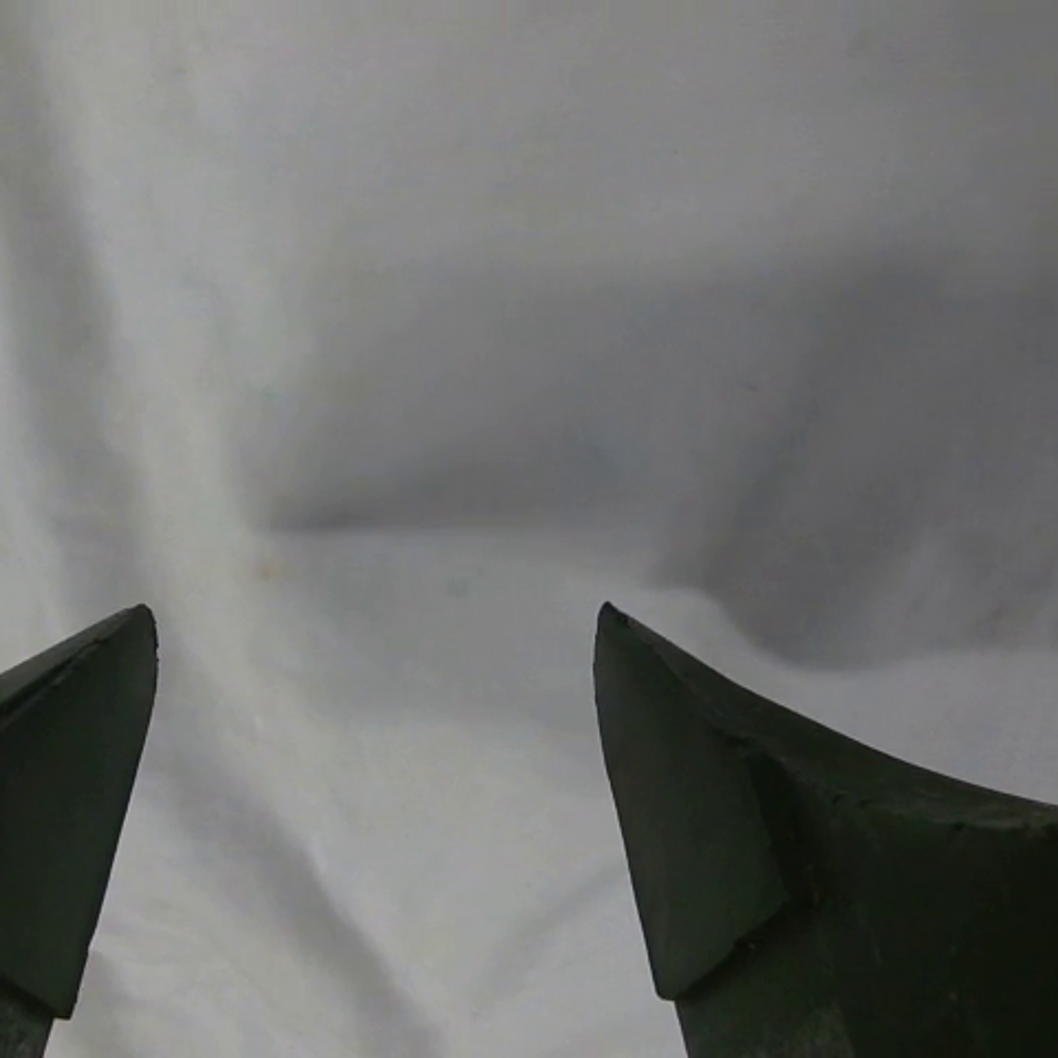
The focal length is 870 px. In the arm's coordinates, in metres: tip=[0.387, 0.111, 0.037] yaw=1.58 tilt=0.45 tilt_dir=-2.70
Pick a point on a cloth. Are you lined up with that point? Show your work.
Cloth: at (366, 336)
Going straight down, the gripper lands at: (401, 564)
Gap right in the image ~ -0.006 m
Gap up in the image ~ 0.045 m
Image right, in the arm's axes = (cos(yaw), sin(yaw)) = (cos(1.58), sin(1.58)) = (-0.009, 1.000)
Image up, in the arm's axes = (-sin(yaw), cos(yaw)) = (-1.000, -0.009)
Move = gap right * image right + gap up * image up = -0.006 * (-0.009, 1.000) + 0.045 * (-1.000, -0.009) = (-0.045, -0.006) m
Goal = tip + move = (0.387, 0.111) + (-0.045, -0.006) = (0.342, 0.105) m
Length of the move = sqrt((-0.045)**2 + (-0.006)**2) = 0.045 m
Lined up (within 0.02 m)? 0.045 >= 0.02, so no
